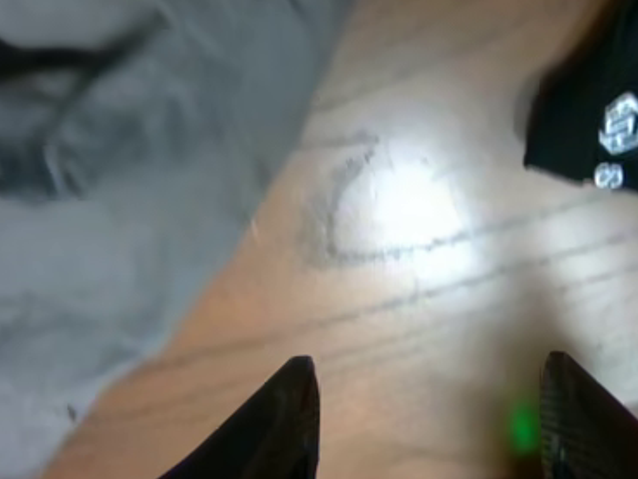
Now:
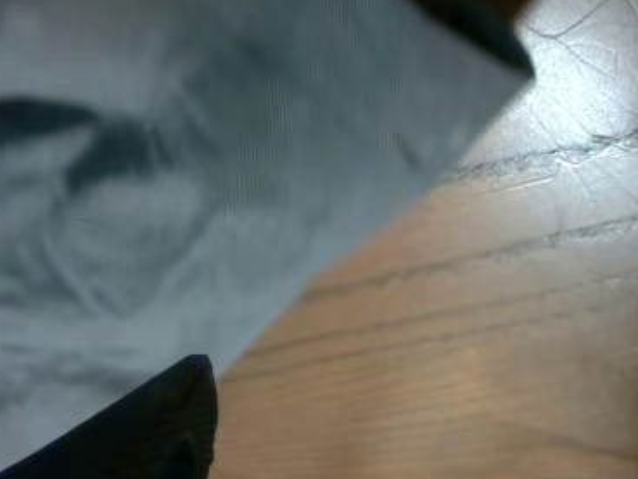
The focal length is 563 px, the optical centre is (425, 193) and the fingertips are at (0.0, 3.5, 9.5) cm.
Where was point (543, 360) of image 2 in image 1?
[406, 385]
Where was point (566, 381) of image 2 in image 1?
[420, 401]
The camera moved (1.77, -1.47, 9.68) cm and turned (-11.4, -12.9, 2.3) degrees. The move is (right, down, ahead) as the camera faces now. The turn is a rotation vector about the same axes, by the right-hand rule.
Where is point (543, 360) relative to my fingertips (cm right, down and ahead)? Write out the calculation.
Same point in image 1: (406, 385)
Lens distortion: small
Corrected for the turn = (406, 385) rotated by (11.4, 12.9, -2.3) degrees = (538, 267)
Disparity in y = 267 - 360 = -93 px
Pixels from centre = 267 - 193 = 74 px
Depth = (focal length * move down - pixels from centre * move ahead) / disparity = (563 * (-1.47) - 74 * 9.68) / (-93) = (-827.61 - 716.32) / (-93) = -1543.93 / (-93) = 16.6 cm
Right of the camera = (x - centre x) * depth / focal length = (543 - 425) * 16.6 / 563 = 3.5 cm
Down from the camera = (y - centre y) * depth / focal length = (360 - 193) * 16.6 / 563 = 4.9 cm
Offset = (right, down, depth) - fingertips = (3.5, 4.9, 16.6) - (0.0, 3.5, 9.5) = (3.5, 1.4, 7.1) cm
Between the fingers? no
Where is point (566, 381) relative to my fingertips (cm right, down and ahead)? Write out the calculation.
Same point in image 1: (420, 401)
Lens distortion: small
Corrected for the turn = (420, 401) rotated by (11.4, 12.9, -2.3) degrees = (552, 282)
Disparity in y = 282 - 381 = -99 px
Pixels from centre = 282 - 193 = 89 px
Depth = (focal length * move down - pixels from centre * move ahead) / disparity = (563 * (-1.47) - 89 * 9.68) / (-99) = (-827.61 - 861.52) / (-99) = -1689.13 / (-99) = 17.1 cm
Right of the camera = (x - centre x) * depth / focal length = (566 - 425) * 17.1 / 563 = 4.3 cm
Down from the camera = (y - centre y) * depth / focal length = (381 - 193) * 17.1 / 563 = 5.7 cm
Offset = (right, down, depth) - fingertips = (4.3, 5.7, 17.1) - (0.0, 3.5, 9.5) = (4.3, 2.2, 7.6) cm
Between the fingers? no
